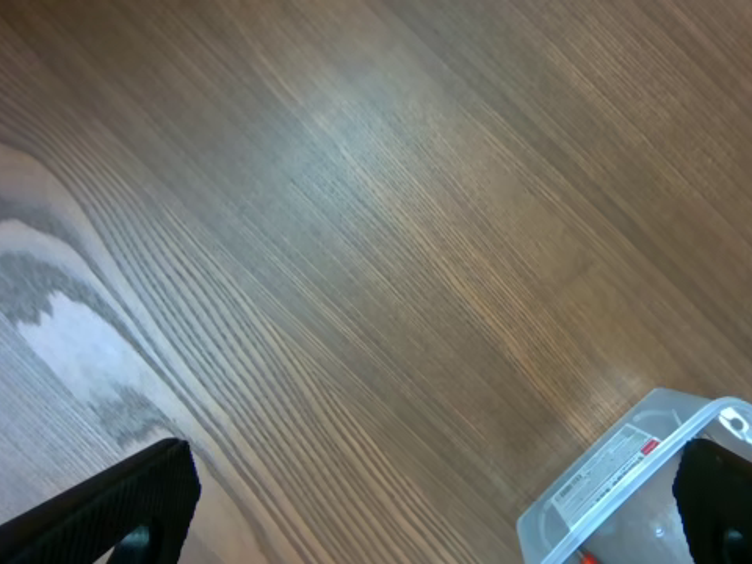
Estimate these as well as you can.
The approach depth from the fingertips to the container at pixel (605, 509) is about 14 cm.
Relative to where the gripper currently aims, the container lies 10 cm right and 18 cm down.
